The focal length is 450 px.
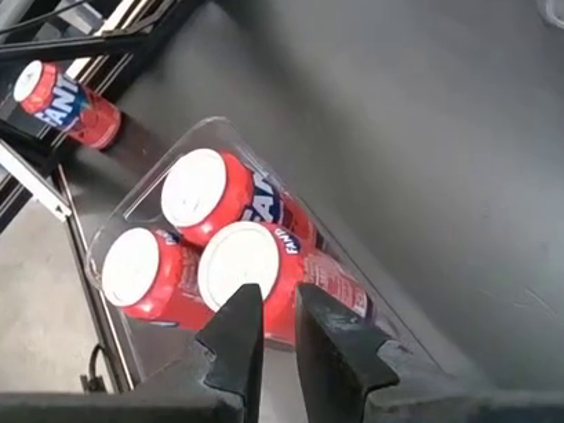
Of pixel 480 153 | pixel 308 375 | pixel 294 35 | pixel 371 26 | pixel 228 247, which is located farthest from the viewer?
pixel 294 35

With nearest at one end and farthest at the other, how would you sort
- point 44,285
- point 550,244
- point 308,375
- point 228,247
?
point 308,375 < point 228,247 < point 550,244 < point 44,285

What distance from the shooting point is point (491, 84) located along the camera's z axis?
35.0 centimetres

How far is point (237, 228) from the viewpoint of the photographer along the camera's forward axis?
25.6 centimetres

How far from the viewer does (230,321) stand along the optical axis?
0.081m

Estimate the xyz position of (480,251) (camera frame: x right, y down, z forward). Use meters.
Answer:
(0.130, 0.027, 0.311)

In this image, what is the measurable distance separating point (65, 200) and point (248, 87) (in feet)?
1.032

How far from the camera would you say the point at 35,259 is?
594 millimetres

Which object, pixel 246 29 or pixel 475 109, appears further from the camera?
pixel 246 29

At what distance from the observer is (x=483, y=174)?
1.080ft

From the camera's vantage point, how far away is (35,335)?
0.532 m

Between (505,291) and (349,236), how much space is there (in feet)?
0.376

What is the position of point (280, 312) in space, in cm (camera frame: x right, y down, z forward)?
(-0.1, 5.3, 23.4)

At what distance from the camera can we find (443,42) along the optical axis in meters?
0.385

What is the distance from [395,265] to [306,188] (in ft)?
0.352

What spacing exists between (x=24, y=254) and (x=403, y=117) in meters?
0.549

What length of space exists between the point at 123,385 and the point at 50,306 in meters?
0.184

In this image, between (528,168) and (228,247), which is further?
(528,168)

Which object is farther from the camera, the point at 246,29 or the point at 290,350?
the point at 246,29

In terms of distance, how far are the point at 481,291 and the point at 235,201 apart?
169 millimetres

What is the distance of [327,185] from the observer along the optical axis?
0.390 metres

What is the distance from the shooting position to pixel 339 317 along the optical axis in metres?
0.085

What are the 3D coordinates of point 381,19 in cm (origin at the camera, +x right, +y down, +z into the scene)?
(8.9, -17.5, 42.7)
